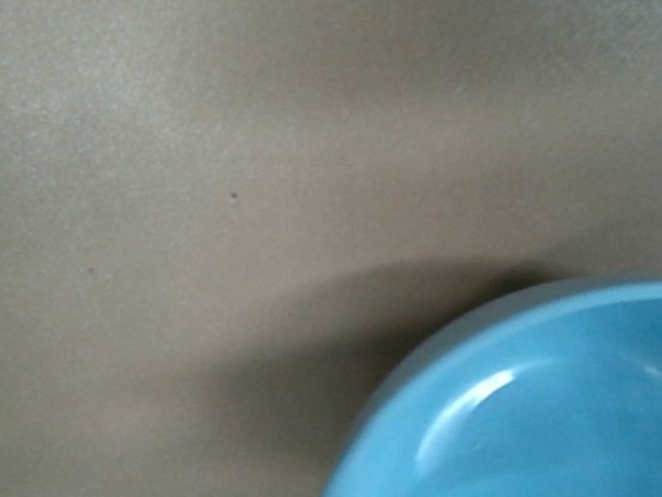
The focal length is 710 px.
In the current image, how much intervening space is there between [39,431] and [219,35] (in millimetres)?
110

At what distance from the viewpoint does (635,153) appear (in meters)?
0.166

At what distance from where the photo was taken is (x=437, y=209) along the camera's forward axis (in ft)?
0.557

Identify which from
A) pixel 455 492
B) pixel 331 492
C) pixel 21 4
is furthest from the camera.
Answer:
pixel 455 492

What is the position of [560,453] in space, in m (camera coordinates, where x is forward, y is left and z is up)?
(0.179, -0.060, -0.054)

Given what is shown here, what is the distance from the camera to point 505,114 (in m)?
0.164

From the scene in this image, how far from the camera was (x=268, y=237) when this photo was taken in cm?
17.2

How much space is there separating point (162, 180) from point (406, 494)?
0.099m

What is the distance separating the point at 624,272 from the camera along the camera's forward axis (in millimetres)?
173

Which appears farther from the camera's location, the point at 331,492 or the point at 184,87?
the point at 184,87

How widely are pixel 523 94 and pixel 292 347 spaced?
0.268 feet

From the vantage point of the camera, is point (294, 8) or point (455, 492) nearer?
point (294, 8)

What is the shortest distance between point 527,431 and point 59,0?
149mm

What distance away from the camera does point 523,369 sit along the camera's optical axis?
174 millimetres

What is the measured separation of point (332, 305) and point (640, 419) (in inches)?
3.32

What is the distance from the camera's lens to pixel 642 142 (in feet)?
0.542

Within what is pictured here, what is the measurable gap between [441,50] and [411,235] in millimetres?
42

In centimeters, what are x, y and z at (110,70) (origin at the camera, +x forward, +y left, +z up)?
(16.4, 4.9, 3.9)

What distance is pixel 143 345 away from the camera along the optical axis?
0.179 metres

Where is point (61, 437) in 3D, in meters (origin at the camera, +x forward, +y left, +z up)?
(0.186, 0.071, -0.050)

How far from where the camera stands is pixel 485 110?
0.539 ft

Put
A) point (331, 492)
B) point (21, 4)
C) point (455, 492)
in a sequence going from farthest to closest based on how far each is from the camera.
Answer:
1. point (455, 492)
2. point (21, 4)
3. point (331, 492)

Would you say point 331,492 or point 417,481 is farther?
point 417,481
